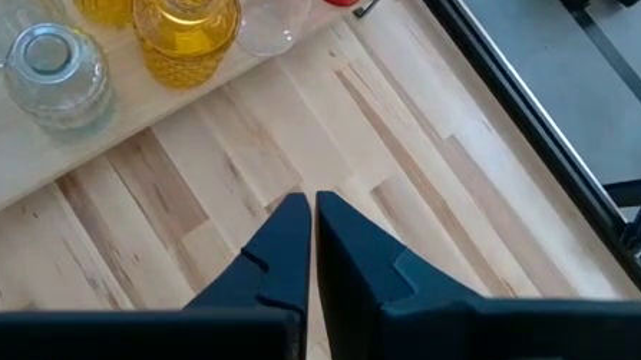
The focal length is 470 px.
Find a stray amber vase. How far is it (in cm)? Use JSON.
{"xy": [187, 2], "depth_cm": 28.9}
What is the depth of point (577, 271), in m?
0.463
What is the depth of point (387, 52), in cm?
48.2
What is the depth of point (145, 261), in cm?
37.7
